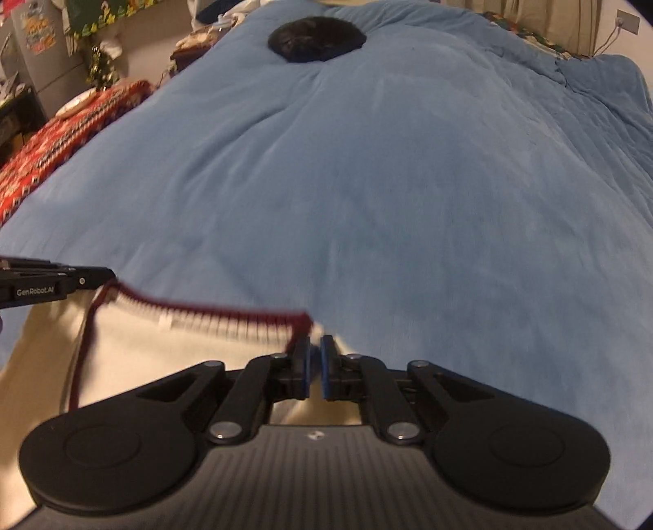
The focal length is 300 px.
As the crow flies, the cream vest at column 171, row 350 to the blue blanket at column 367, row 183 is seventeen centimetres.
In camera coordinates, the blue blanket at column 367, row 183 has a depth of twenty-one centimetres.
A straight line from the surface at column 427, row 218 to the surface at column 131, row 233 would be twenty-five centimetres long.
